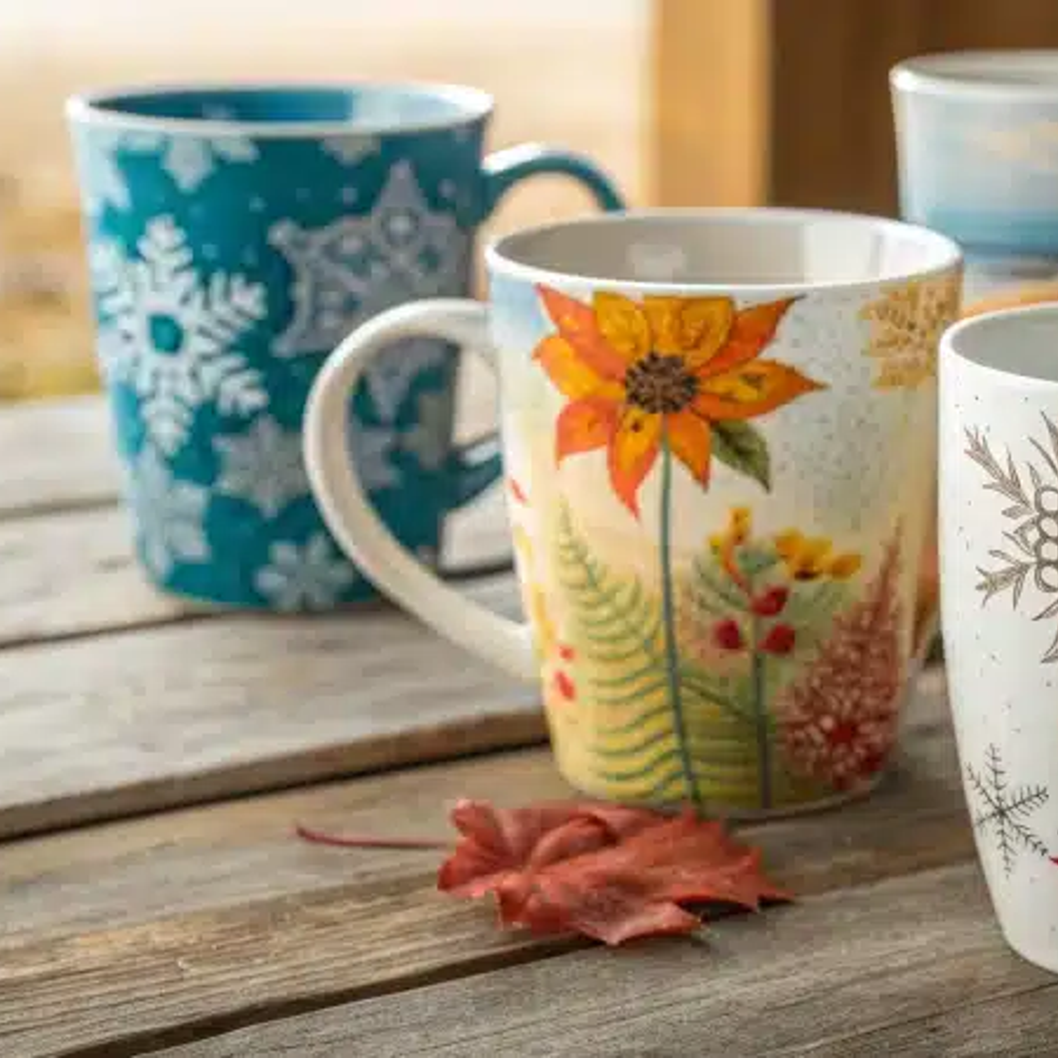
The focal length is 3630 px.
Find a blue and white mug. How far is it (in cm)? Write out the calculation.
Pixel: (273, 304)
Edges: (240, 605), (311, 88)
Size in pixels = √((311 − 240)² + (605 − 88)²) = 522 px
Real size ≈ 11.1 cm
Depth = focal length × real size / size in pixels = 3630 × 11.1 / 522 = 77.2 cm
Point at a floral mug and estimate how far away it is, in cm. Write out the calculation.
Pixel: (692, 492)
Edges: (659, 210), (734, 812)
Size in pixels = √((734 − 659)² + (812 − 210)²) = 607 px
Real size ≈ 11.0 cm
Depth = focal length × real size / size in pixels = 3630 × 11.0 / 607 = 65.8 cm
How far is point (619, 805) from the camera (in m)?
0.679
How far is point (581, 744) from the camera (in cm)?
68.0
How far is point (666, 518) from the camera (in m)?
0.651
